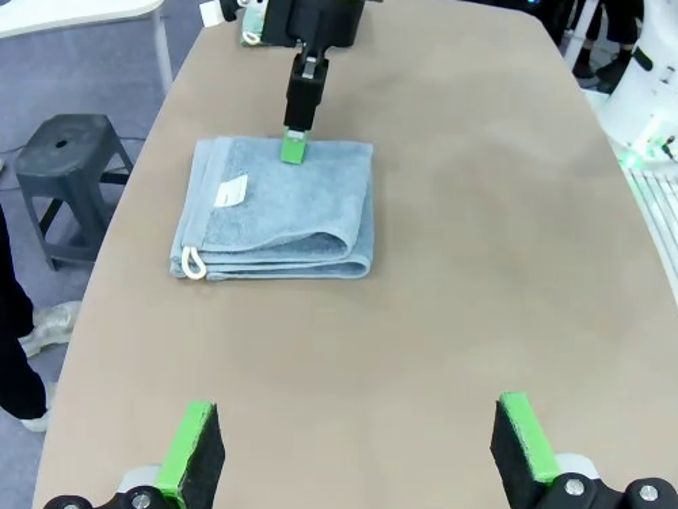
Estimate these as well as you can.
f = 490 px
- What's the length of the vector from the spot at pixel x=450, y=274 to the spot at pixel x=301, y=35, in centimeters?
- The distance is about 26 cm.
- How far is the spot at pixel x=233, y=257 to the spot at pixel x=209, y=67, in centimeters?
- Roughly 35 cm in a straight line.
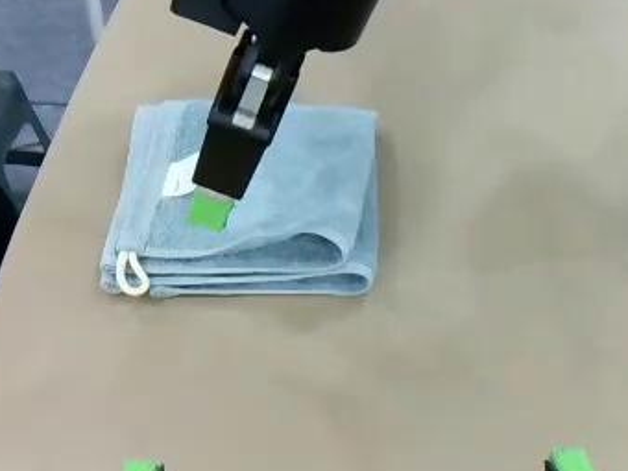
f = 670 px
- What's the length of the vector from the spot at pixel x=534, y=213 to the spot at pixel x=379, y=231, in centimeters?
- The distance is about 12 cm.
- How far is the spot at pixel x=244, y=15 to the spot at pixel x=575, y=375, in centimeters?
- Roughly 30 cm in a straight line.
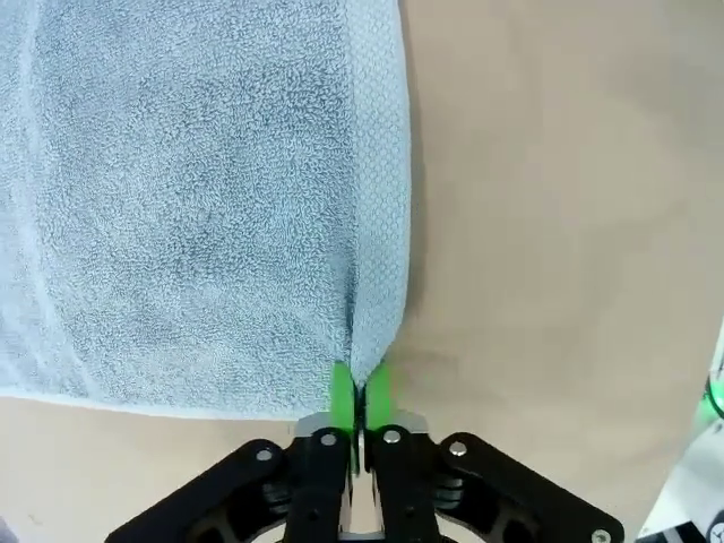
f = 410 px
- What's the length of the vector from the spot at pixel x=631, y=62 to the spot at pixel x=84, y=498, in centimeters?
- The distance is about 39 cm.
- How far is the spot at pixel x=476, y=57 to the spot at pixel x=619, y=188, in centimeters?
- Roughly 7 cm in a straight line.
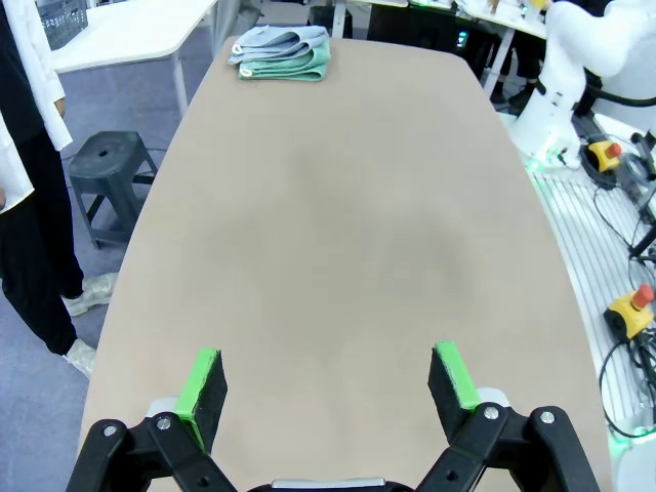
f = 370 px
- What's the length of the vector from the spot at pixel x=236, y=453 to the spot at pixel x=31, y=372, in centimeters?
- The distance is about 137 cm.
- How far is the spot at pixel x=114, y=114 to the spot at pixel x=407, y=447, in centimeters?
- Roughly 248 cm in a straight line.
